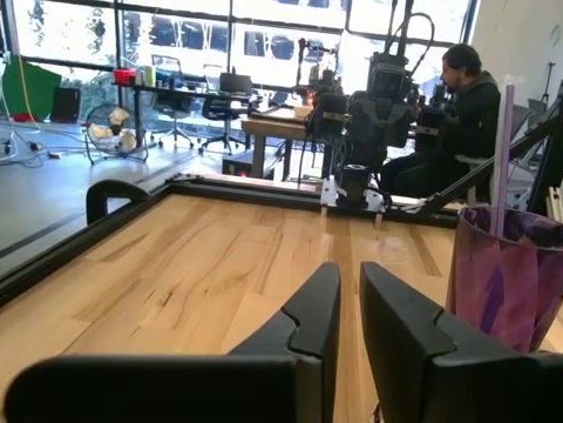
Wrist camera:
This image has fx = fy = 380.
[request] Which object, the surface at (170, 87) or the surface at (540, 19), has more distance to the camera?
[reply] The surface at (170, 87).
[request] Compare the depth of the surface at (163, 66) and the surface at (503, 253); which is closer to the camera?
[reply] The surface at (503, 253).
[request] What's the z-distance of the surface at (46, 138) from the camera in feet? No need to be exact.
[reply] 15 feet.
[request] What depth would a depth sensor at the camera report for the surface at (49, 118) in feet? No need to be exact.
[reply] 15 feet.
[request] Distance, the surface at (49, 118) to the surface at (540, 19) in feet? No need to be exact.
[reply] 18 feet.
